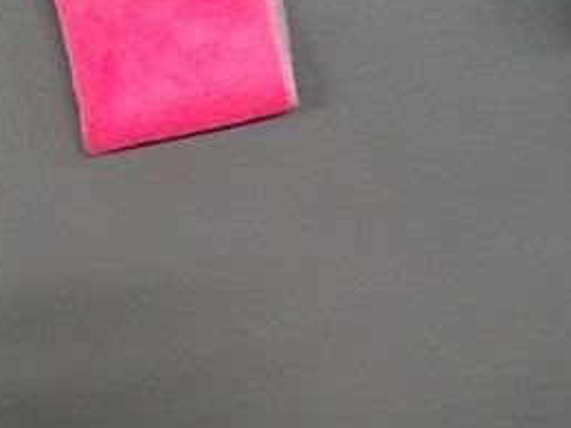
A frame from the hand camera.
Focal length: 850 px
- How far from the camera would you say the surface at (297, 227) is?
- 50.3 cm
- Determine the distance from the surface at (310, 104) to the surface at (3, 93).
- 17.7 cm
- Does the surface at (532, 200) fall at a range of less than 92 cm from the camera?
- yes
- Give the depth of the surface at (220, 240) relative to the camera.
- 50.2 cm
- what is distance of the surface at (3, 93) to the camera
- 47.8 cm
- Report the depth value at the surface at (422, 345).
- 52.1 cm
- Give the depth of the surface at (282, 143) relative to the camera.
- 49.4 cm
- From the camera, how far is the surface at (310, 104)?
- 49.1 cm
